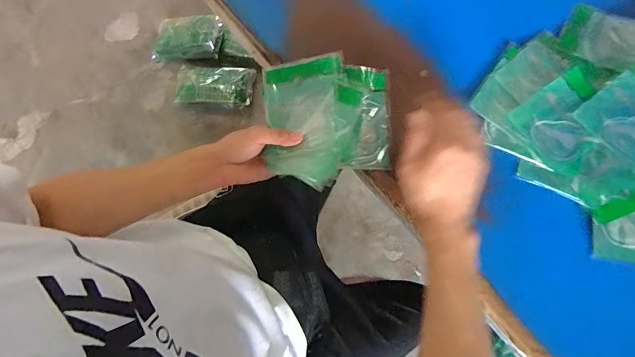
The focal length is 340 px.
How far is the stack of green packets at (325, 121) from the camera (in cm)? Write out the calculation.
Opposite edges: (325, 54), (324, 187)
Actual size ≈ 17.5 cm
Apparent size = √((325 − 324)² + (187 − 54)²) = 133 px
Distance = focal length × actual size ÷ apparent size = 340 × 17.5 ÷ 133 = 44.7 cm
